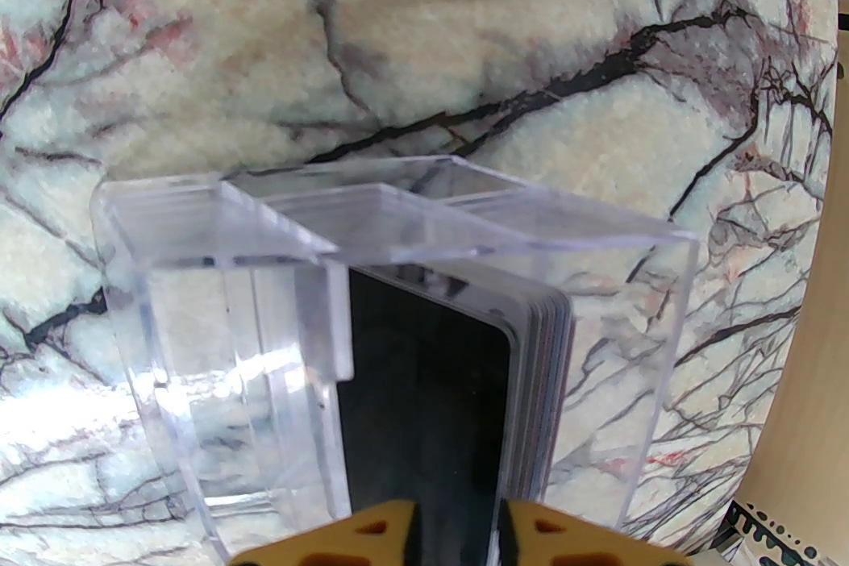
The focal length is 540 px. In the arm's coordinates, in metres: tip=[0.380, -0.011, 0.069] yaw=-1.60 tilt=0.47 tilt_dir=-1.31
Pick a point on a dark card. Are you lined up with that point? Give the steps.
Dark card: at (426, 407)
Spot straight below the gripper: (474, 473)
Offset right in the image ≈ -0.004 m
Offset up in the image ≈ 0.010 m
Image right, in the arm's axes = (cos(yaw), sin(yaw)) = (cos(-1.60), sin(-1.60)) = (-0.029, -1.000)
Image up, in the arm's axes = (-sin(yaw), cos(yaw)) = (1.000, -0.029)
Move = offset right × image right + offset up × image up = -0.004 × (-0.029, -1.000) + 0.010 × (1.000, -0.029) = (0.010, 0.004) m
Goal = tip + move = (0.380, -0.011) + (0.010, 0.004) = (0.390, -0.007) m
Distance to move = √(0.010² + 0.004²) = 0.011 m
Lined up (within 0.02 m)? 0.011 < 0.02, so yes
